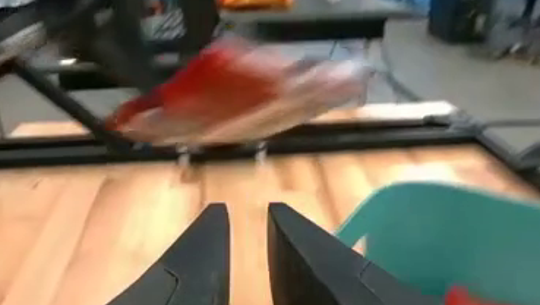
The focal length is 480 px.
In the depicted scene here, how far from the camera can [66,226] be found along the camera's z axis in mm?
508

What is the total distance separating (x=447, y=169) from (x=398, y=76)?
128.17 inches

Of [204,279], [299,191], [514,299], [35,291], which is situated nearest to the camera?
[204,279]

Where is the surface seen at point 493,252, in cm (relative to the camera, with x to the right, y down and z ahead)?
(15.5, 7.0, 35.6)

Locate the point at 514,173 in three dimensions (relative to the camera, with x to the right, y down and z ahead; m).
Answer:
(0.297, 0.026, 0.625)

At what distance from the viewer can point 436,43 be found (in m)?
4.729

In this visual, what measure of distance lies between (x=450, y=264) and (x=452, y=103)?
3.058m

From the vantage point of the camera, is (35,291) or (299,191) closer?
(35,291)

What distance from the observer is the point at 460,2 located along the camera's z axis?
454.2 centimetres

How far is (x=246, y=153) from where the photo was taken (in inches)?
25.99

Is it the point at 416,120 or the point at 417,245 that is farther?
the point at 416,120

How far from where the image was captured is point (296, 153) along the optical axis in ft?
2.232

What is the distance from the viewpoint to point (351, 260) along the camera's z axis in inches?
3.08

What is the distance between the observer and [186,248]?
79mm

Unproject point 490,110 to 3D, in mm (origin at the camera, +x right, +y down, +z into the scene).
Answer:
(1347, -260, 3106)

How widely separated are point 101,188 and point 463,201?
41.7 centimetres

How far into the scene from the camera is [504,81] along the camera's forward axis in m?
3.617

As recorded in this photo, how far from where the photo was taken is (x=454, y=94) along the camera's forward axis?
3365mm

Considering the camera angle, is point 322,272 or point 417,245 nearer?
point 322,272

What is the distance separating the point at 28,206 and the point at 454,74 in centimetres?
370.0

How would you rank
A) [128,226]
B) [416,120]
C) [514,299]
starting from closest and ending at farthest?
[514,299] → [128,226] → [416,120]

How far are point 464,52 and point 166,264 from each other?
15.585 feet

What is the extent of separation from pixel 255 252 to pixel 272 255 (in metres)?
0.386
